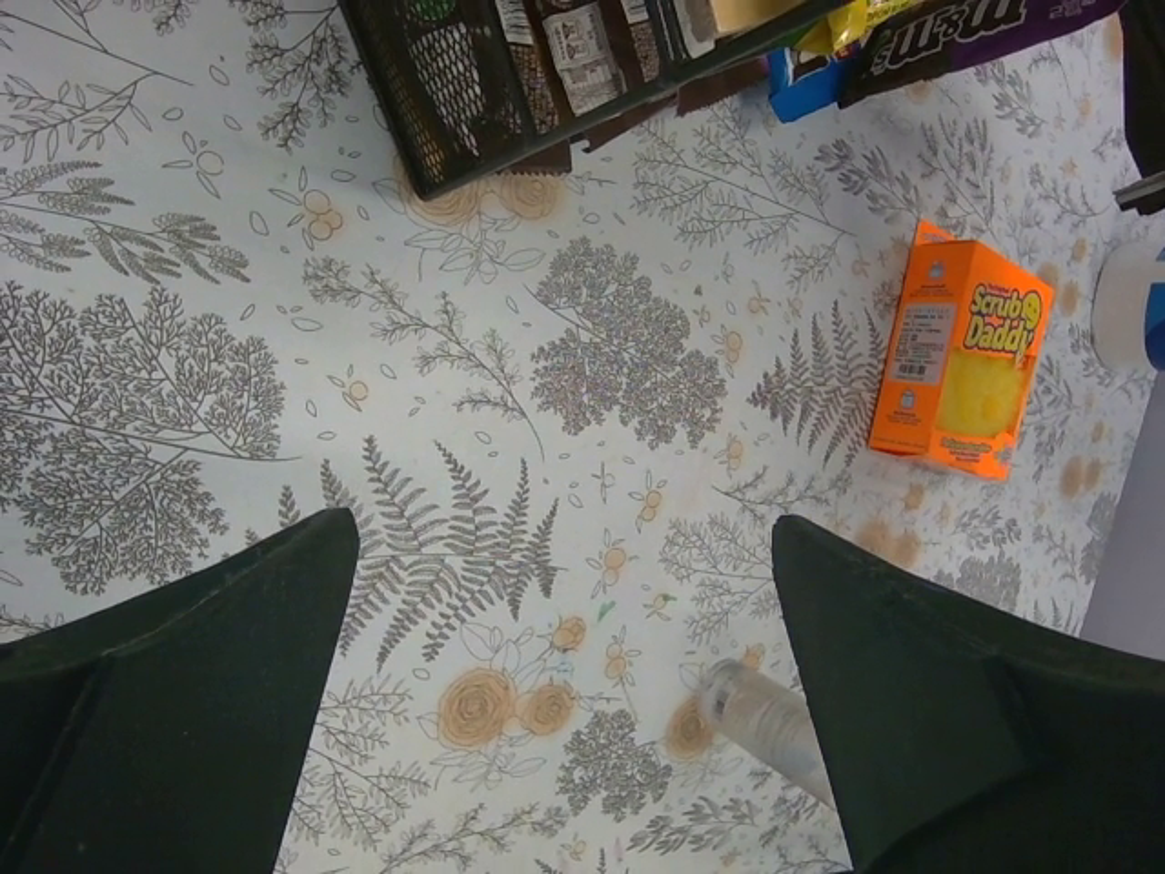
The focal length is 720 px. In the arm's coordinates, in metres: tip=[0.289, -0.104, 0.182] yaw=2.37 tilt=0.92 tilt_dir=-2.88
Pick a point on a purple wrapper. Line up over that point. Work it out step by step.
Purple wrapper: at (940, 37)
Spot straight below the gripper: (338, 445)
Gap right in the image ~ 0.231 m
Gap up in the image ~ 0.173 m
Image right, in the arm's axes = (cos(yaw), sin(yaw)) = (cos(2.37), sin(2.37)) = (-0.717, 0.697)
Image up, in the arm's axes = (-sin(yaw), cos(yaw)) = (-0.697, -0.717)
Move = gap right * image right + gap up * image up = 0.231 * (-0.717, 0.697) + 0.173 * (-0.697, -0.717) = (-0.286, 0.037) m
Target = tip + move = (0.289, -0.104) + (-0.286, 0.037) = (0.003, -0.067) m
Length of the move = sqrt((-0.286)**2 + 0.037**2) = 0.288 m
Lined up before the move (within 0.02 m)? 0.288 >= 0.02, so no
